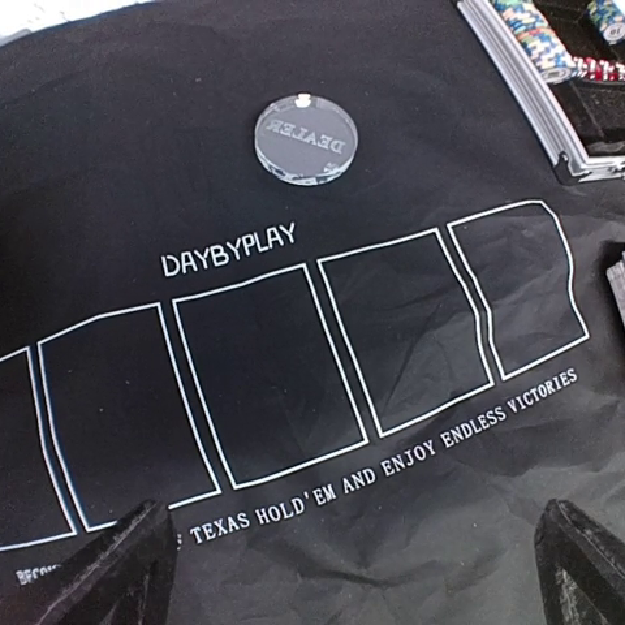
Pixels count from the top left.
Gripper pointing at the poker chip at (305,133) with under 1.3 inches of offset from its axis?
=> No
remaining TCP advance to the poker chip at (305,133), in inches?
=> 7.8 inches
